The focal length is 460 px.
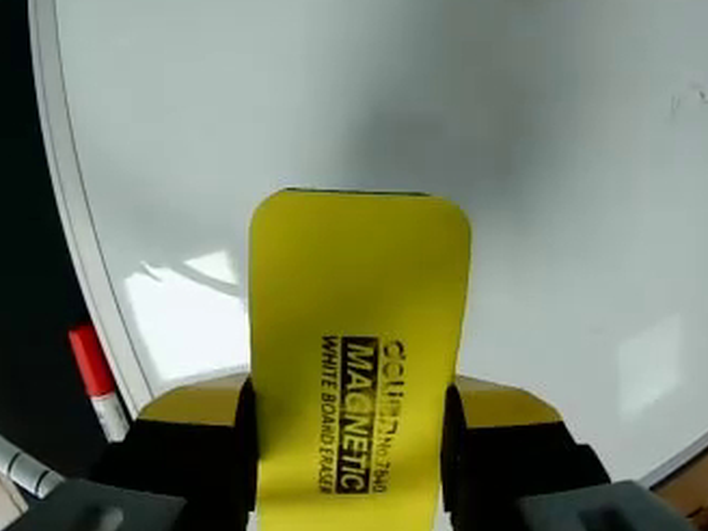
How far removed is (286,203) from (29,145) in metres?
0.186

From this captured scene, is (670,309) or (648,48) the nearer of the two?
(648,48)

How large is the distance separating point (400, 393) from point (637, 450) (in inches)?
10.73

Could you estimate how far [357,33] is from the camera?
19.0cm

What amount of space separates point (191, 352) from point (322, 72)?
0.149m

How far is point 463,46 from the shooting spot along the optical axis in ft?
0.642

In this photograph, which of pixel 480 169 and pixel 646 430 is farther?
pixel 646 430

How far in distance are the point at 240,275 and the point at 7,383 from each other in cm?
17.2

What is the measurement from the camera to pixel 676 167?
22.1cm

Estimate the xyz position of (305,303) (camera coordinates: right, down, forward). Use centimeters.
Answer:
(-1.0, 0.8, 9.3)

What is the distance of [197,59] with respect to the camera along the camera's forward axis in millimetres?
185

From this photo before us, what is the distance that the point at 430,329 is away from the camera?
0.095 m

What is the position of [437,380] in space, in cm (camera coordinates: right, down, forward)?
(1.8, 2.6, 9.8)

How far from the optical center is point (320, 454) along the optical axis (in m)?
0.103

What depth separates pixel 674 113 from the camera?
0.214 m

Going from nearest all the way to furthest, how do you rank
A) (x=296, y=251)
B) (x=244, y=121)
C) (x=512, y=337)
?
(x=296, y=251), (x=244, y=121), (x=512, y=337)

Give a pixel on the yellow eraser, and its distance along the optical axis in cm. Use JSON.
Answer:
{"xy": [359, 348], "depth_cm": 9.3}

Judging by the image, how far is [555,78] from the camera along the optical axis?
8.00 inches
